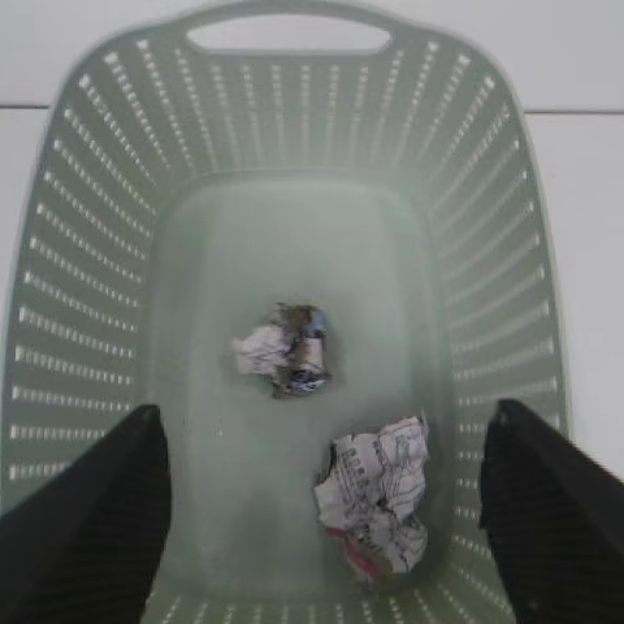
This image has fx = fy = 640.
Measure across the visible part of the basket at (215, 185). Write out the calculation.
Real size ≈ 16.0 cm
Opposite edges: (11, 312), (555, 312)
Size in pixels = 555 - 11 = 544 px
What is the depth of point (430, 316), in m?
0.270
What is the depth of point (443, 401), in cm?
25.9
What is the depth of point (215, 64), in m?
0.222
